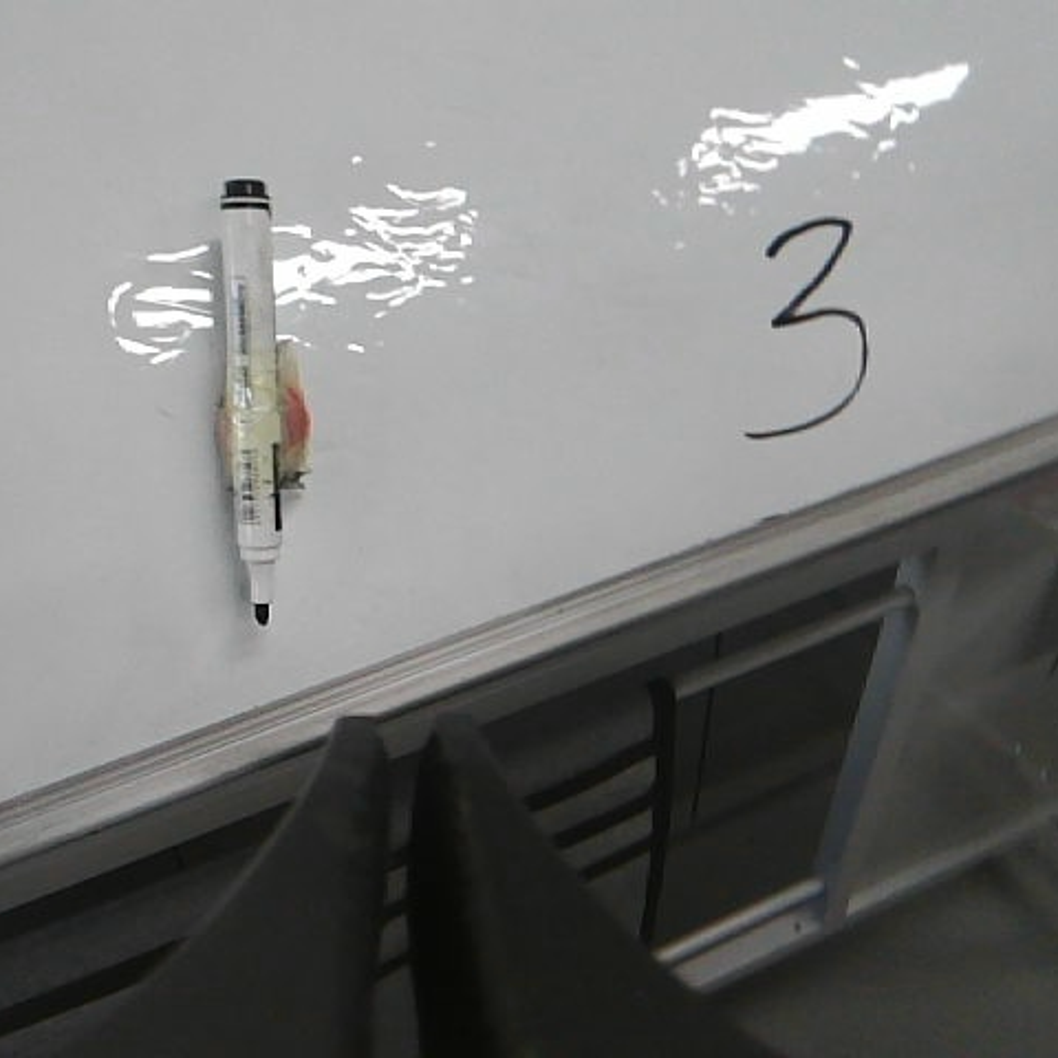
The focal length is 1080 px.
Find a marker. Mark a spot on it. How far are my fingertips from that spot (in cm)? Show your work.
Where the fingertips would meet: at (398, 794), depth ≈ 11.6 cm
Marker: at (247, 243), depth ≈ 32.3 cm
Forward = object depth − fingertip depth = 32.3 − 11.6 = 20.7 cm
Right of the fingertips ≈ -4.5 cm
Down from the fingertips ≈ -10.5 cm
Distance = √(forward² + right² + down²) = √(20.7² + (-4.5)² + (-10.5)²) = 23.6 cm
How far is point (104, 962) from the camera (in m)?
0.451
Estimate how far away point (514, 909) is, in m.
0.077
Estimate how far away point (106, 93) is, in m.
0.334
